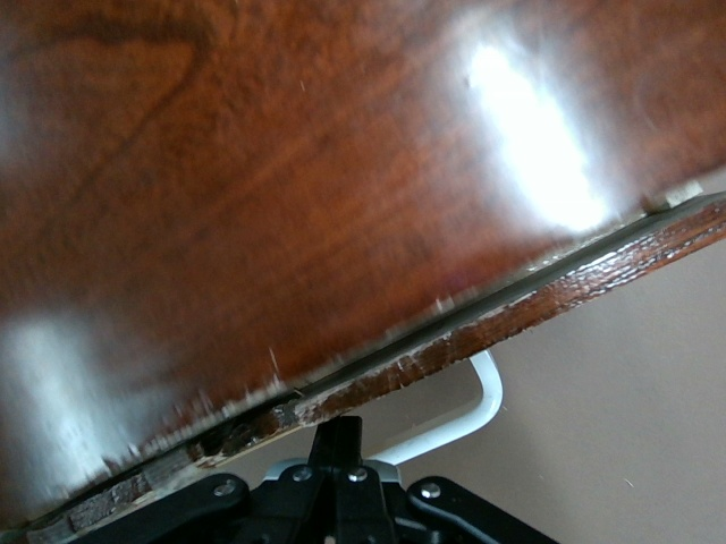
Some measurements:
Q1. Is the spot at pixel x=467, y=195 nearer to the point the photo was taken from than the spot at pixel x=571, y=447? Write 1 for yes and 0 for no.
A1. 1

Q2. Where along the depth axis is the spot at pixel x=286, y=102, counting from the camera? (in mm) Reply in plain English.
A2. As far as I can tell, the spot at pixel x=286, y=102 is 121 mm from the camera.

Q3. Say the depth of the spot at pixel x=529, y=414. (in mm) Reply in plain English.
A3. From the lens, the spot at pixel x=529, y=414 is about 310 mm away.

Q4. From where this photo was taken, how far away is the spot at pixel x=686, y=523? (in mm) Reply in plain English.
A4. The distance from the camera to the spot at pixel x=686, y=523 comes out to 289 mm.

Q5. Give me the direct distance from the spot at pixel x=646, y=379 to the spot at pixel x=467, y=195. (in mm) Reply in plain English.
A5. From the spot at pixel x=646, y=379 to the spot at pixel x=467, y=195 it is 257 mm.

Q6. Which one is closer to the lens, the spot at pixel x=644, y=202 or the spot at pixel x=646, y=379, in this image? Reply in plain English.
A6. Looking at the spot at pixel x=644, y=202 and the spot at pixel x=646, y=379, the camera sits closer to the spot at pixel x=644, y=202.

Q7. The spot at pixel x=529, y=414 is how far from the spot at pixel x=571, y=447? (in mm) Reply in plain English.
A7. Going straight from the spot at pixel x=571, y=447 to the spot at pixel x=529, y=414 covers 35 mm.

